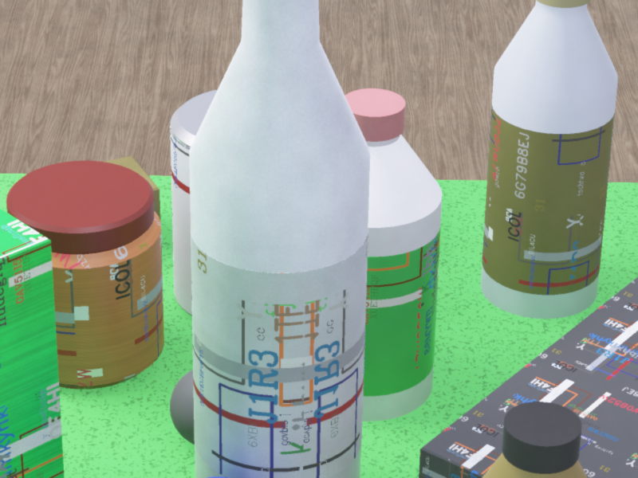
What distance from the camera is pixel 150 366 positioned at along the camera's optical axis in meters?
1.07

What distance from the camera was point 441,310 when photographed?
3.686 feet

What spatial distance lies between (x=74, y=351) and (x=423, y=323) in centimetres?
17.3

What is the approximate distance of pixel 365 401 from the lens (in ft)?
3.37

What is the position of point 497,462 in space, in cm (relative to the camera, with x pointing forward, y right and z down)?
(81.9, 7.0, 8.7)

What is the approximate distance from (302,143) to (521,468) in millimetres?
158

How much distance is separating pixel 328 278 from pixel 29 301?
124 millimetres

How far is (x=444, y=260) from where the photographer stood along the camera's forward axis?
1.17 meters

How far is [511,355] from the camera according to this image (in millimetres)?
1086

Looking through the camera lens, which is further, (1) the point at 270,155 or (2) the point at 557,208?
(2) the point at 557,208

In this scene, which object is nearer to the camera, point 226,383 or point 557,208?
point 226,383

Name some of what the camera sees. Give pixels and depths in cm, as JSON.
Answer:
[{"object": "jar", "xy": [98, 267], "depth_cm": 101.3}]

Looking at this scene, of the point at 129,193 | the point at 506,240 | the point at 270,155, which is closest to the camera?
the point at 270,155

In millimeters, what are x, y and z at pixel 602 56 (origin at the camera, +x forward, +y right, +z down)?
(1063, 144, -93)

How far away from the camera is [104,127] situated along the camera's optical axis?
3.04 metres

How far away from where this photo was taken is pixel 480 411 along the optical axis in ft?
3.09

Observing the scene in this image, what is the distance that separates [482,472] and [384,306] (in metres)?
0.13

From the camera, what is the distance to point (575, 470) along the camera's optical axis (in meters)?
0.81
